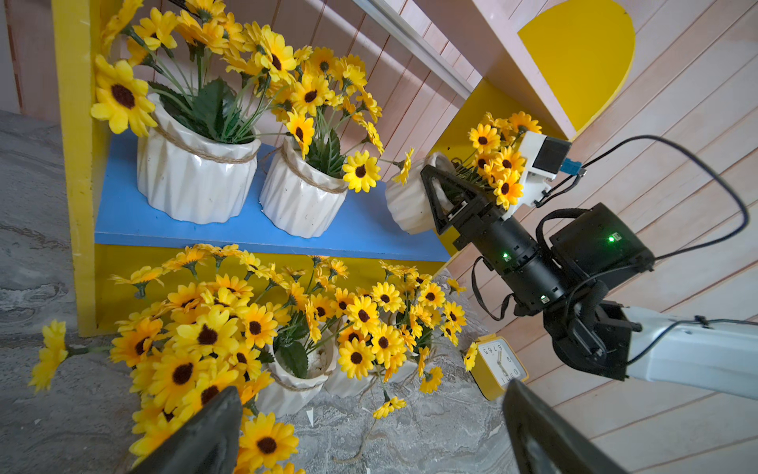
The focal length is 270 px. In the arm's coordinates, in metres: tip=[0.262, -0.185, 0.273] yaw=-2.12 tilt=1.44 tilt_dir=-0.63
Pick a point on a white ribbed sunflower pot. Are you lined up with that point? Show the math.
White ribbed sunflower pot: pixel (196, 173)
Spot straight below the gripper: below the picture
Offset right in the picture: about -0.131 m
Offset up in the picture: about 0.156 m
Picture right, in the arm's axes = (cos(yaw), sin(yaw)) = (cos(-2.12), sin(-2.12)) = (-0.522, -0.853)
Picture up, in the arm's axes = (-sin(yaw), cos(yaw)) = (0.853, -0.522)
Move = offset right * picture right + offset up * picture up = -0.131 * (-0.522, -0.853) + 0.156 * (0.853, -0.522) = (0.201, 0.030) m
Goal = tip + move = (0.262, -0.185) + (0.201, 0.030) = (0.463, -0.155) m
Length of the move = sqrt(0.201^2 + 0.030^2) = 0.203 m
Lined up (within 0.02 m)? 0.203 >= 0.02, so no
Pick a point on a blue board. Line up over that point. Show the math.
Blue board: pixel (364, 234)
Spot straight below the gripper: below the picture
Offset right in the picture: about 0.052 m
Offset up in the picture: about 0.276 m
Picture right, in the arm's axes = (cos(yaw), sin(yaw)) = (cos(-2.12), sin(-2.12)) = (-0.522, -0.853)
Picture up, in the arm's axes = (-sin(yaw), cos(yaw)) = (0.853, -0.522)
Move = offset right * picture right + offset up * picture up = 0.052 * (-0.522, -0.853) + 0.276 * (0.853, -0.522) = (0.208, -0.188) m
Goal = tip + move = (0.262, -0.185) + (0.208, -0.188) = (0.470, -0.373) m
Length of the move = sqrt(0.208^2 + (-0.188)^2) = 0.280 m
Lined up before moving (within 0.02 m)? 0.280 >= 0.02, so no
